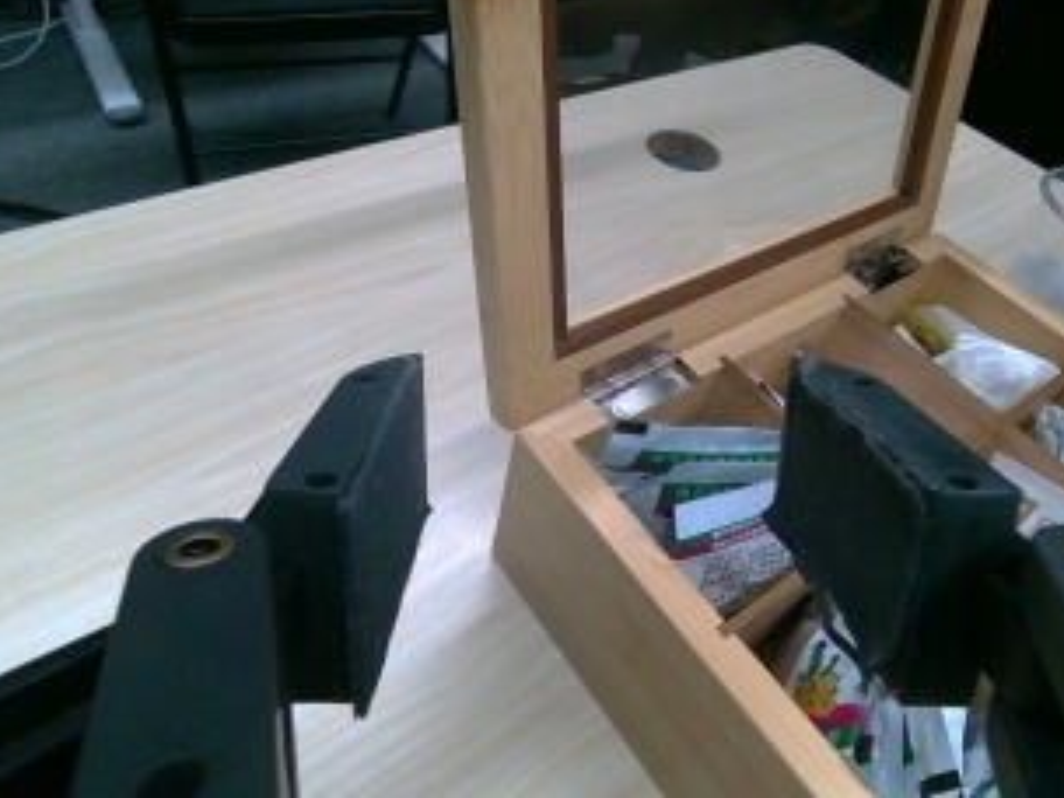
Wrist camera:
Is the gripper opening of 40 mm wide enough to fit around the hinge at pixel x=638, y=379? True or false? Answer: true
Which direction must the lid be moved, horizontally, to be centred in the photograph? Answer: left
